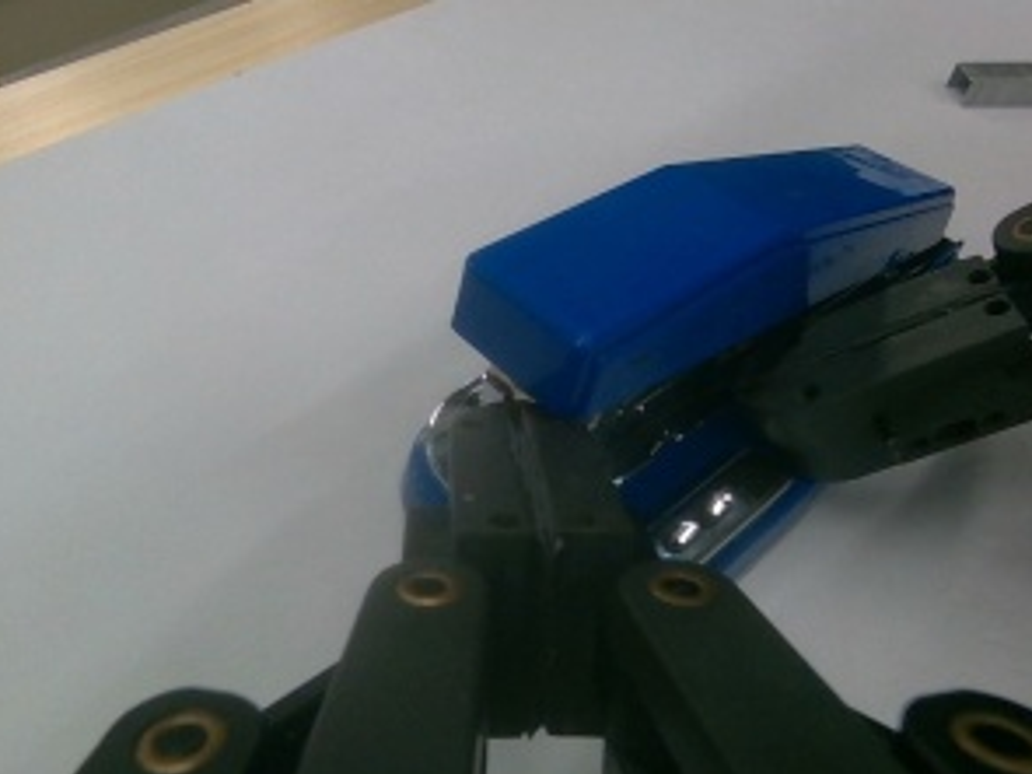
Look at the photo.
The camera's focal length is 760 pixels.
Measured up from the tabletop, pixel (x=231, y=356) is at 0.000 meters.
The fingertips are 0.031 meters off the tabletop.
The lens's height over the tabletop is 0.124 meters.
